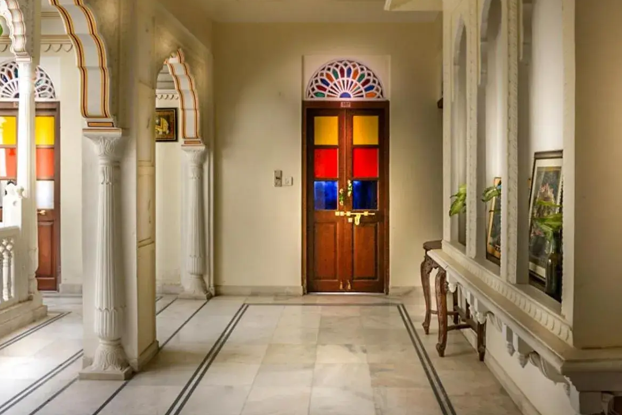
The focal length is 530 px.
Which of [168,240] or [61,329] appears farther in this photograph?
[168,240]

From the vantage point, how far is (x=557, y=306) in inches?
92.5

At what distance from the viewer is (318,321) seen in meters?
5.62

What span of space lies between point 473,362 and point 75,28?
3.91 m

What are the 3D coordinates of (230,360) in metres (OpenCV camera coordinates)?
(-0.66, 1.26, 4.47)

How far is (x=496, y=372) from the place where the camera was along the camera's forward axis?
3.94 m

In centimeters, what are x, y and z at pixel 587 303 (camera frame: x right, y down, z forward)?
(109, 38, 205)

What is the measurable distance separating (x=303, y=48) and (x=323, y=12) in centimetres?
51

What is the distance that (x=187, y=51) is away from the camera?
559 cm

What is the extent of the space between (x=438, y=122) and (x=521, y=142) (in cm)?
381

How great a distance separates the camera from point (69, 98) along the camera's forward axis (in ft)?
22.3

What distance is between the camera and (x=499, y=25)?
12.3 feet

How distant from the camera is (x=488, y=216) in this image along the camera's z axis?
386 cm

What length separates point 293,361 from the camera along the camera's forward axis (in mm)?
4411

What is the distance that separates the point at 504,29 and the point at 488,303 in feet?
5.11

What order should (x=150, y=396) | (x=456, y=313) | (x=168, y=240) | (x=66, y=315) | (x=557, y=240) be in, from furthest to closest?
(x=168, y=240) → (x=66, y=315) → (x=456, y=313) → (x=150, y=396) → (x=557, y=240)

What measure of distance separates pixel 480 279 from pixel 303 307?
312 centimetres

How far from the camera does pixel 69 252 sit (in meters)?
7.03

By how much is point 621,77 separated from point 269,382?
3.10 metres

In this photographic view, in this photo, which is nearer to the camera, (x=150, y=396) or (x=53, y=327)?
(x=150, y=396)

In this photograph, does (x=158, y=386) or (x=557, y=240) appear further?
(x=158, y=386)

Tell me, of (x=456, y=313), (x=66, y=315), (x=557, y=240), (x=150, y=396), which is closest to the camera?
(x=557, y=240)

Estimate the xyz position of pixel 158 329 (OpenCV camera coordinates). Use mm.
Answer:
(-1515, 1211, 5402)
